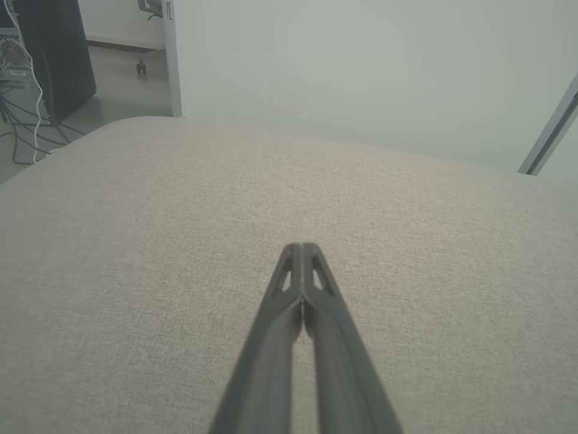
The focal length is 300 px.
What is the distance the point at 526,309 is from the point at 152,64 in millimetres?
2769

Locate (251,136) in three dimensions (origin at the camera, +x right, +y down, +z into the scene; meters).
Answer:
(-0.055, -0.120, 0.454)

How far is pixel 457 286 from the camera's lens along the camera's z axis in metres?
0.24

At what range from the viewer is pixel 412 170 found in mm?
422

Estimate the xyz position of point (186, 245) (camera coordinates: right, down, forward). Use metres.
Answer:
(-0.087, 0.025, 0.256)

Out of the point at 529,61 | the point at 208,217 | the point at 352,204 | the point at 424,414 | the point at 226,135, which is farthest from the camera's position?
the point at 529,61

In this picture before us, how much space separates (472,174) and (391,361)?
36.2 cm

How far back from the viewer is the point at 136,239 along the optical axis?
258 millimetres

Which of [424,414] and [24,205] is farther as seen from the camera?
[24,205]

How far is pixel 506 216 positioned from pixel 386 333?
0.25 meters

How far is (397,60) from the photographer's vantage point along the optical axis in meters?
0.68

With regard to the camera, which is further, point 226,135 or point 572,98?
point 572,98

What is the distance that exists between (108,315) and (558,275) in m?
0.39

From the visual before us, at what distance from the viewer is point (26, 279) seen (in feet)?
0.73

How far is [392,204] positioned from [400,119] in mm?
510

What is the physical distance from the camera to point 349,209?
12.50 inches

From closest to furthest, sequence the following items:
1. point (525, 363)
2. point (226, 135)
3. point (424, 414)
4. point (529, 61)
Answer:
point (424, 414), point (525, 363), point (226, 135), point (529, 61)

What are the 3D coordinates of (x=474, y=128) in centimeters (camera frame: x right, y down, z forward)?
(48.0, -23.1, 73.9)

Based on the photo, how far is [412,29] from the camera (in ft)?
2.11

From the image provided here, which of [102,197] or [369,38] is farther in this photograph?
[369,38]

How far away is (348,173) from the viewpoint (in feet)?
1.27

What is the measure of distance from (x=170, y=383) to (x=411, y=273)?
0.20 m

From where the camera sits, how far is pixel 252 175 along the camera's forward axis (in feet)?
1.17
